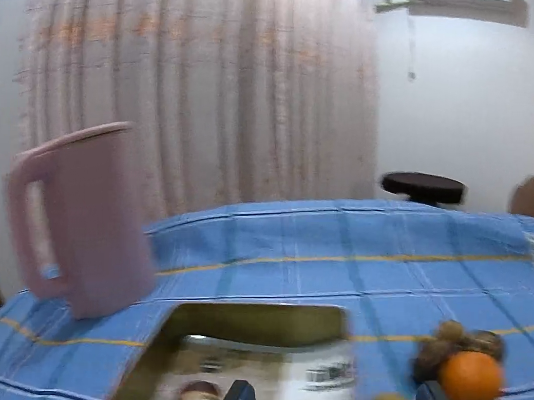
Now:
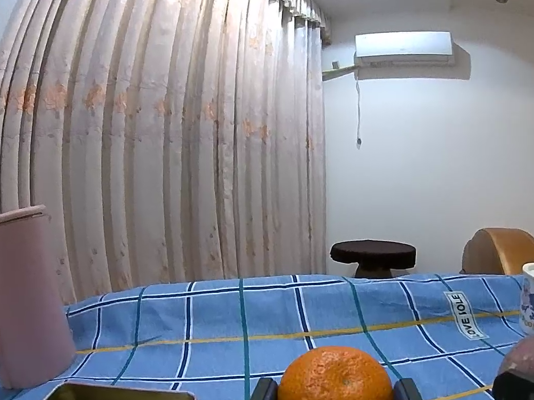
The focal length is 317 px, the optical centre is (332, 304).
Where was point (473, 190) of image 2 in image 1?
[524, 136]
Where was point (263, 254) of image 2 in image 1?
[315, 179]
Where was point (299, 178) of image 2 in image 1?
[351, 107]
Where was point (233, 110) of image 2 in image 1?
[286, 39]
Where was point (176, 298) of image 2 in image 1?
[273, 216]
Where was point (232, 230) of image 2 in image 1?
[286, 155]
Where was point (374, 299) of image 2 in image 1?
[466, 231]
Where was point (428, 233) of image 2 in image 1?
[477, 172]
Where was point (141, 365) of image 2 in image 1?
[245, 283]
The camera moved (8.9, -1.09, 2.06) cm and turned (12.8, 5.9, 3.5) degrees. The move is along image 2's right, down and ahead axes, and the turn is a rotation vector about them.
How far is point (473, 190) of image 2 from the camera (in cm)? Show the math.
Same point in image 1: (524, 136)
Lens distortion: too large to triangulate
Depth by eye ≈ 227.1 cm
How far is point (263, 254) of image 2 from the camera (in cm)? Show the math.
Same point in image 1: (315, 179)
Lens distortion: too large to triangulate
Depth by eye ≈ 188.8 cm
